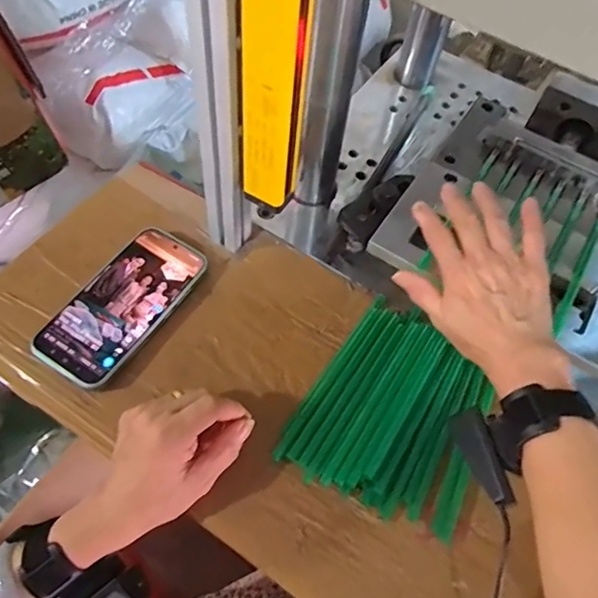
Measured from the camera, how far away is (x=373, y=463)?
39.7 centimetres

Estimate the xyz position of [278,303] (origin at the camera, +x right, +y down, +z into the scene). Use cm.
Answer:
(-2.0, 0.5, 48.5)

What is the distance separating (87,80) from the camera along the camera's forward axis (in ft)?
3.055

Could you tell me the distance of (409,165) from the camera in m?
0.607

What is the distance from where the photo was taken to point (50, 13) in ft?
2.798

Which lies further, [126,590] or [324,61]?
[324,61]

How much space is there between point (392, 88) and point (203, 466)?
0.543m

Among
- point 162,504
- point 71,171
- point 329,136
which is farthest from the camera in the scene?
point 71,171

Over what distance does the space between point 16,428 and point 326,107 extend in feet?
2.223

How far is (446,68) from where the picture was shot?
2.295 feet

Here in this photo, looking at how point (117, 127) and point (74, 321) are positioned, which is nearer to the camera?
point (74, 321)

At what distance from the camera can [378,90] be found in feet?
2.226

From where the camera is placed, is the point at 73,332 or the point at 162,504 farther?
the point at 73,332

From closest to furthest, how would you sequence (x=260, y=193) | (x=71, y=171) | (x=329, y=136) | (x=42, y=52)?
(x=260, y=193)
(x=329, y=136)
(x=71, y=171)
(x=42, y=52)

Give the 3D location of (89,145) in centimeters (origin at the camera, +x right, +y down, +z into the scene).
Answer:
(-37.3, -27.4, 91.6)

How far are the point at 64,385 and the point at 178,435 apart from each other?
0.132 metres

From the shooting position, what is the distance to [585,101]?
1.761 ft

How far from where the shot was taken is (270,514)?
388 millimetres

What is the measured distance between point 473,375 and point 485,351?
0.267 ft

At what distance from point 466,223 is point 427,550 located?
256mm

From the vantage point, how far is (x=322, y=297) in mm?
497

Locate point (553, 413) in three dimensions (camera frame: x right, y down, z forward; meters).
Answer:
(0.167, 0.076, 0.337)

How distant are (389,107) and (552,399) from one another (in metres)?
0.461
